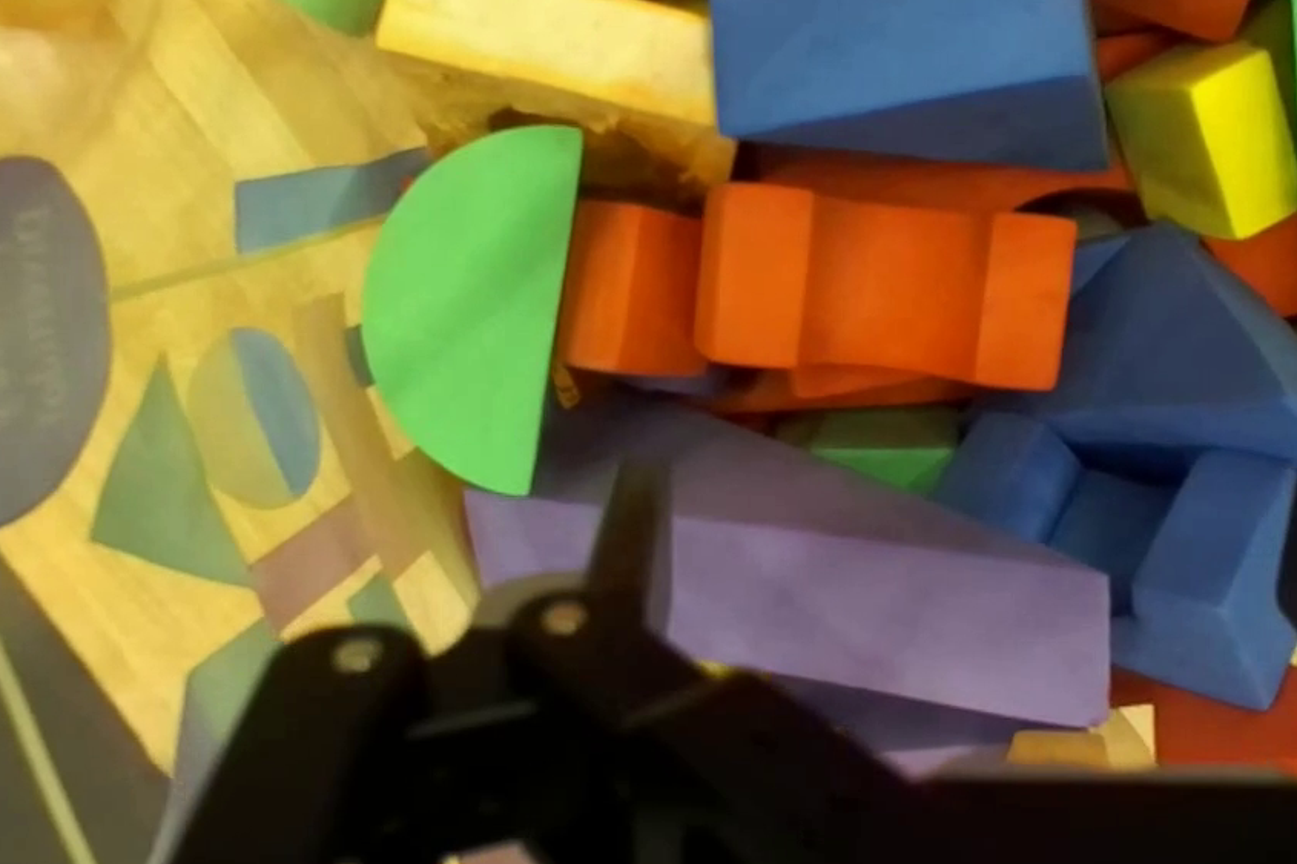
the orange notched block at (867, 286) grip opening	3.5 centimeters
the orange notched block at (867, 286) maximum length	7.7 centimeters
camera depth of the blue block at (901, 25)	21.3 centimeters
